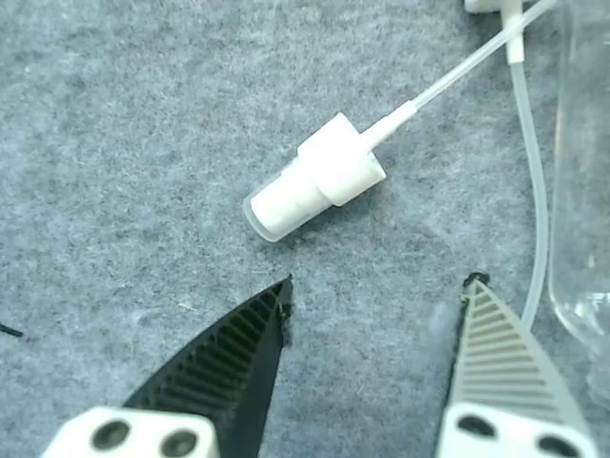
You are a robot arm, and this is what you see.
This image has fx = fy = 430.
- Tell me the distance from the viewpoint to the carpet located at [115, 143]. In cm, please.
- It's about 15 cm away.
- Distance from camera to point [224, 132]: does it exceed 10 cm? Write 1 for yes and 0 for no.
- 1
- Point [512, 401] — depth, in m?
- 0.08 m from the camera.
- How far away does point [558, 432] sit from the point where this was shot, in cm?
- Roughly 7 cm from the viewpoint.
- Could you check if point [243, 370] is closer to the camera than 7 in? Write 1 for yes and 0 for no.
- 1
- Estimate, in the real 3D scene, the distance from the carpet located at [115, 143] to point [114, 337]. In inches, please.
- approx 3 in
